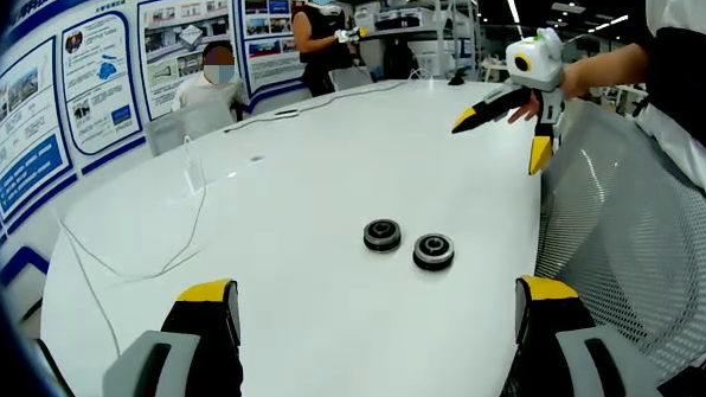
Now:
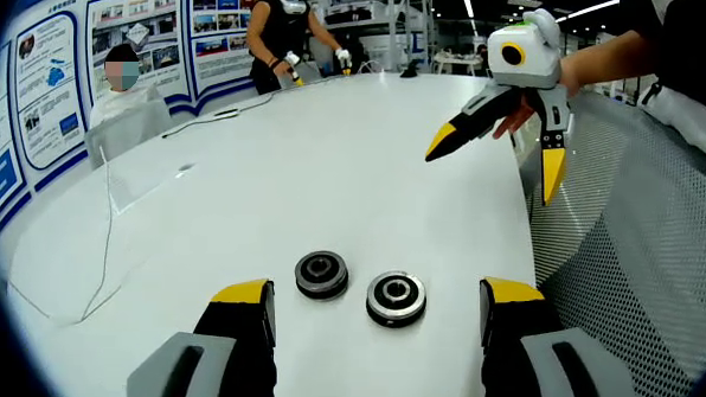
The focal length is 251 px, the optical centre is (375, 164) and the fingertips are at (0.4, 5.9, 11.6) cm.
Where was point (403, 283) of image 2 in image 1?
[439, 240]
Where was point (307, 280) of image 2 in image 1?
[372, 236]
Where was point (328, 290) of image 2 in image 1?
[387, 244]
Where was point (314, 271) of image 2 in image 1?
[378, 231]
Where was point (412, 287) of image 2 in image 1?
[445, 243]
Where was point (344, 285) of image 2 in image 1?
[398, 241]
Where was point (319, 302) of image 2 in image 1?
[379, 253]
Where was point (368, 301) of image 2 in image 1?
[415, 251]
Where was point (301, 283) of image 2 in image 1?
[368, 239]
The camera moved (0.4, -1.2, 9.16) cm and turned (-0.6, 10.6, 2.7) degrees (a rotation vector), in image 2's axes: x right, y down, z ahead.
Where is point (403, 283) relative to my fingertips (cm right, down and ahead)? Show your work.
Same point in image 1: (439, 240)
Lens distortion: too large to triangulate
Estimated depth ≈ 16.4 cm
Right of the camera ≈ 2.0 cm
Down from the camera ≈ 8.5 cm
Offset = (right, down, depth) − fingertips = (2.0, 8.5, 16.4) − (0.4, 5.9, 11.6) = (1.6, 2.6, 4.8) cm
Between the fingers? no
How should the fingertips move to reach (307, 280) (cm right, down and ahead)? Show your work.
Same point in image 1: (372, 236)
Lens distortion: too large to triangulate
Estimated depth ≈ 17.2 cm
Right of the camera ≈ -5.2 cm
Down from the camera ≈ 8.8 cm
Offset = (right, down, depth) − fingertips = (-5.2, 8.8, 17.2) − (0.4, 5.9, 11.6) = (-5.6, 2.9, 5.6) cm
Between the fingers? no
